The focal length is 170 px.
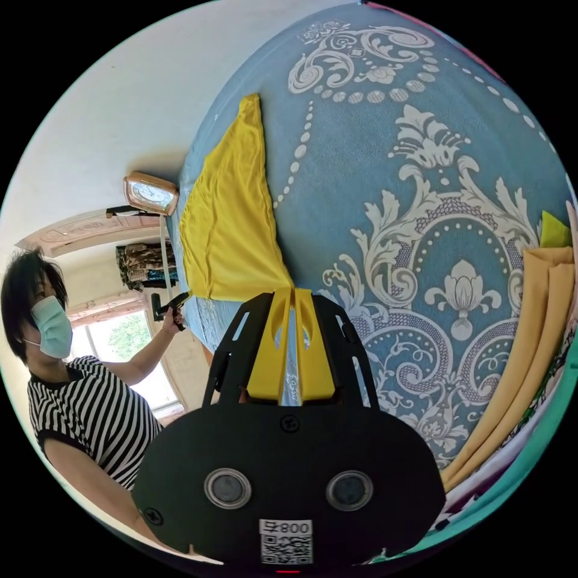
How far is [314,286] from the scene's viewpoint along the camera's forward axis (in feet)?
0.700

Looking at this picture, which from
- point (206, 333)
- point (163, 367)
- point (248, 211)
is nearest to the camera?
point (248, 211)

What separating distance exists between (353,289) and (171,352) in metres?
4.073

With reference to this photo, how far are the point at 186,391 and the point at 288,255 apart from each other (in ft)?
14.867

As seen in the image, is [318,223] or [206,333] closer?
[318,223]

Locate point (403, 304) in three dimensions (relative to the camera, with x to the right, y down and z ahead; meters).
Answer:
(0.104, 0.010, 0.136)

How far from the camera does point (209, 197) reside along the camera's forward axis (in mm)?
390

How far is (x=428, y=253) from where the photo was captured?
110 millimetres

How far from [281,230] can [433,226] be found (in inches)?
7.64

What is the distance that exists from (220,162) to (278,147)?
0.681ft

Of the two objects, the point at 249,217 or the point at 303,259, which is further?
the point at 249,217

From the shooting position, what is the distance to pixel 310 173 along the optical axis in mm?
177

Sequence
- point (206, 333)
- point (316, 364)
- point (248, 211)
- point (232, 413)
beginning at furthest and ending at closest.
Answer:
1. point (206, 333)
2. point (248, 211)
3. point (316, 364)
4. point (232, 413)

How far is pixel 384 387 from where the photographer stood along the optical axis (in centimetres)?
16.0

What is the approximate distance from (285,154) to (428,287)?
24.8cm

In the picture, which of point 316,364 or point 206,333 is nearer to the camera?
point 316,364

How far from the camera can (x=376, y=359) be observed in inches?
6.53

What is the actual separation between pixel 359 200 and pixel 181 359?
13.831 ft

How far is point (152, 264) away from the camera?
1921 millimetres

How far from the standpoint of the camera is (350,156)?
136 millimetres

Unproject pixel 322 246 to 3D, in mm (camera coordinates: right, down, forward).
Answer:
(37, -56, 192)

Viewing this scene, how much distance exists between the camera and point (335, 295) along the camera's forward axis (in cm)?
19.2

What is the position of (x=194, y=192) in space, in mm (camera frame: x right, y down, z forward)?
(-357, -372, 493)
